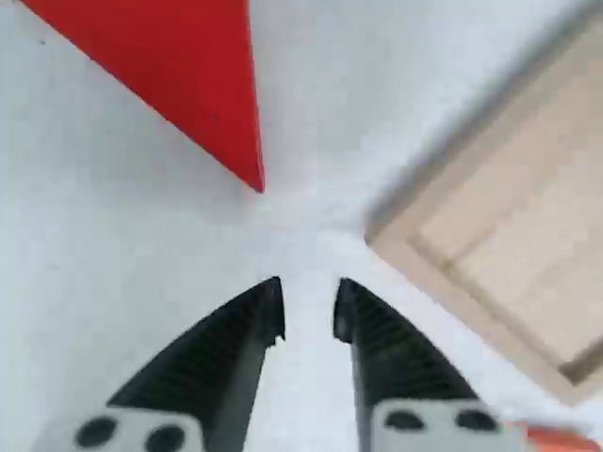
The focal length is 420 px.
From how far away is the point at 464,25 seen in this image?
11.6cm

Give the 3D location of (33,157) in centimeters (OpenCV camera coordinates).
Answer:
(-9.7, -2.4, 14.8)

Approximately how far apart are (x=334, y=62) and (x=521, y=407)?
16.6 centimetres

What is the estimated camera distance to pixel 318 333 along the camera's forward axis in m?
0.175

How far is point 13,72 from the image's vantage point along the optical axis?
0.432 feet

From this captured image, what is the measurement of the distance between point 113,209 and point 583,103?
15.7 cm

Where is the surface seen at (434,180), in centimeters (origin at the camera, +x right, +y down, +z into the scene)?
(3.9, -1.5, 13.5)

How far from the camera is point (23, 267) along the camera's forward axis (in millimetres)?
171

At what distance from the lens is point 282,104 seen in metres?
0.128

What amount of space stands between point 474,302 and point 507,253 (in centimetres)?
2.3

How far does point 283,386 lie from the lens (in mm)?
191

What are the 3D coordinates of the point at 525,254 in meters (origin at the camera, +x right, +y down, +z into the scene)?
(0.073, 0.010, 0.146)

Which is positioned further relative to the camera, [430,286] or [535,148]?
[430,286]

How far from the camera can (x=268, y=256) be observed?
156mm

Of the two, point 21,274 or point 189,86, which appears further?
point 21,274

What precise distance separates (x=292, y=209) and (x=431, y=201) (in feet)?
0.151

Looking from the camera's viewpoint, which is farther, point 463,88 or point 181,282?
point 181,282

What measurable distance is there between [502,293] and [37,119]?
17.1cm

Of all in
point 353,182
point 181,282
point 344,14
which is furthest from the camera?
point 181,282

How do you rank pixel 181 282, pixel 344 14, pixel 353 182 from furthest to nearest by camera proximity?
1. pixel 181 282
2. pixel 353 182
3. pixel 344 14

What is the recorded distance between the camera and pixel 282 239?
0.151 m

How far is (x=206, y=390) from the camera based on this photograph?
8.5 cm
